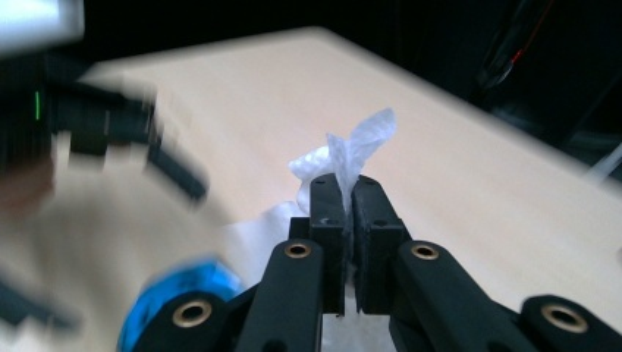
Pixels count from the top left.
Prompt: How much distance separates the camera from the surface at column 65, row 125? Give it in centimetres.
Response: Estimated at 16.3 centimetres.

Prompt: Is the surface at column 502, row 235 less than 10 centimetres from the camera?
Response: no

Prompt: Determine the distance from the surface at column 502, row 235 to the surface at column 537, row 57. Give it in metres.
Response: Just about 1.665 metres.

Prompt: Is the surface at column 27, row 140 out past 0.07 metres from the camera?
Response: yes

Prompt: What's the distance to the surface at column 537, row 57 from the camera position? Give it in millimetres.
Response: 1517 millimetres.

